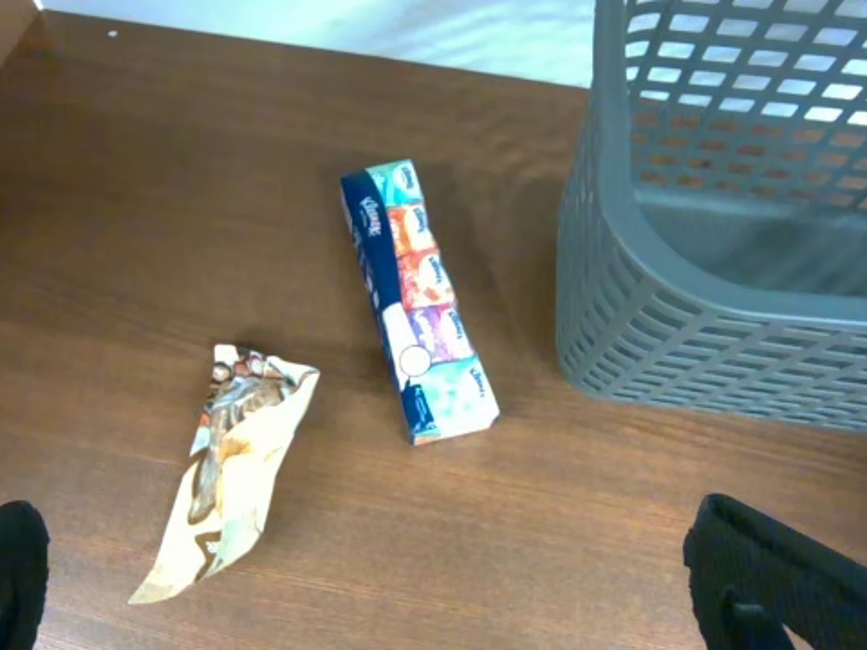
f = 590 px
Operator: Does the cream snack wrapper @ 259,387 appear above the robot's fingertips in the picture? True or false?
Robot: true
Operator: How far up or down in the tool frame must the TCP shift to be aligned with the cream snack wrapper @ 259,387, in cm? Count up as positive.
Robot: -18.4
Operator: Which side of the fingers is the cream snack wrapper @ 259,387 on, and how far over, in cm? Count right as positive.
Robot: -11.2
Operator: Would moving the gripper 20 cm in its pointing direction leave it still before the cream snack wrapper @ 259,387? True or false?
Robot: true
